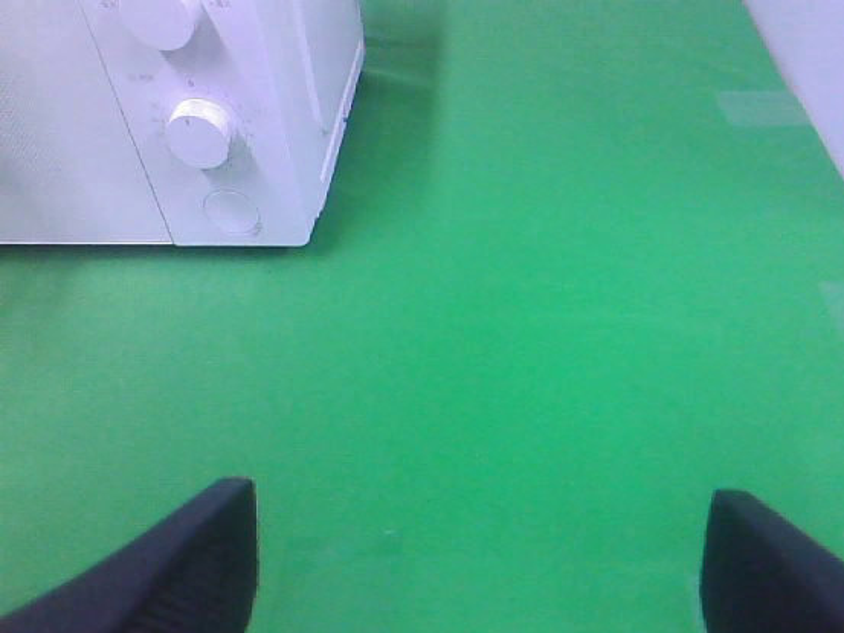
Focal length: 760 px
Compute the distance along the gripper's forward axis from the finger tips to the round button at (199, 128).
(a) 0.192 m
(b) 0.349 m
(b) 0.349 m
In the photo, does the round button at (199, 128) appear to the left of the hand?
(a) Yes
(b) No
(a) Yes
